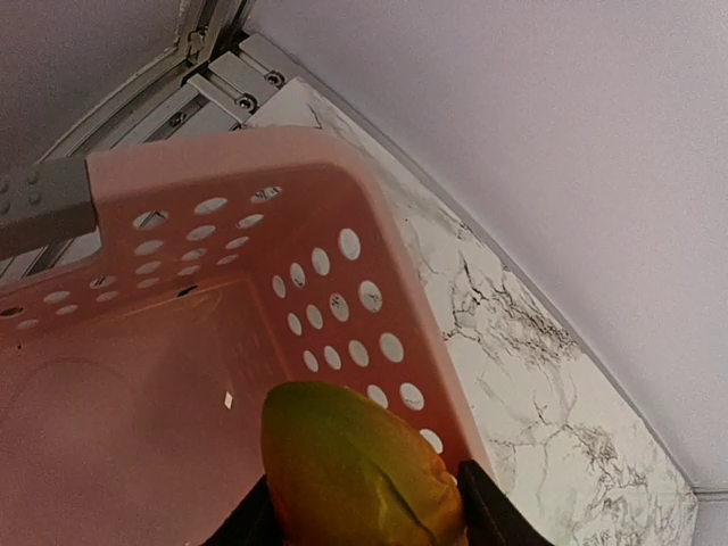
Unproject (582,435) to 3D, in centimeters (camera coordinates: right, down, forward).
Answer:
(18.3, 13.3, 27.9)

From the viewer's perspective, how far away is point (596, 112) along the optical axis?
0.17 metres

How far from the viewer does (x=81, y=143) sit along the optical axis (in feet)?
0.53

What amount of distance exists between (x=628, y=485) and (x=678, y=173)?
34.9cm

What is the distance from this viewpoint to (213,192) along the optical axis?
7.7 cm

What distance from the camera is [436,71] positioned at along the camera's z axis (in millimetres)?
195

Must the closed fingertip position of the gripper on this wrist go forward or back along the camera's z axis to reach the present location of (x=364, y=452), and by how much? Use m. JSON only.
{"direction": "back", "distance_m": 0.023}

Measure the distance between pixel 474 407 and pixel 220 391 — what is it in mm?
145

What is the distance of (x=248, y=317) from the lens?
0.491 ft

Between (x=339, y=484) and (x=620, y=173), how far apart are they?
0.753 ft

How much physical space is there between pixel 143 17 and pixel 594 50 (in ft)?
0.78

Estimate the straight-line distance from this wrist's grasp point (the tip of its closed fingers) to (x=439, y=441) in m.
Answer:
0.03

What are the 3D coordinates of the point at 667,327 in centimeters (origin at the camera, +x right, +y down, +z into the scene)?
(26.7, 4.2, 27.4)

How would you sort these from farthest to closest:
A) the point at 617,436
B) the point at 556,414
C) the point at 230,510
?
the point at 617,436
the point at 556,414
the point at 230,510

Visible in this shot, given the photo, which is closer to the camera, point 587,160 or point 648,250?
point 587,160

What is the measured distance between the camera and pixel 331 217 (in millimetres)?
110

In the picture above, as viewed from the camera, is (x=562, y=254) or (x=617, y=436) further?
(x=617, y=436)

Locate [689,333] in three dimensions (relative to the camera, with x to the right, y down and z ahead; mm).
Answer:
(294, 49, 267)

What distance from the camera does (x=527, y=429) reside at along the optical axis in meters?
0.24

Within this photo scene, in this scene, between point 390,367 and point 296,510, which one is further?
point 390,367

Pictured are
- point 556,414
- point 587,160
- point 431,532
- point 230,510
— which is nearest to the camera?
point 431,532

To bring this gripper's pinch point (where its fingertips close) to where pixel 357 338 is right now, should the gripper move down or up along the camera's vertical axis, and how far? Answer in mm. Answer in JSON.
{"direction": "up", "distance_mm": 35}

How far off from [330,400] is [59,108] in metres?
0.20

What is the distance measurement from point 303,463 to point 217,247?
0.07 metres

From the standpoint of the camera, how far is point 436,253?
22.4cm

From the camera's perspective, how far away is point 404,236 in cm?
21.3

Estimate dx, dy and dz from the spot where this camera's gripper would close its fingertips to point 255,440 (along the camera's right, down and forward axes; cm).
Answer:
(-4.7, 1.0, 4.5)
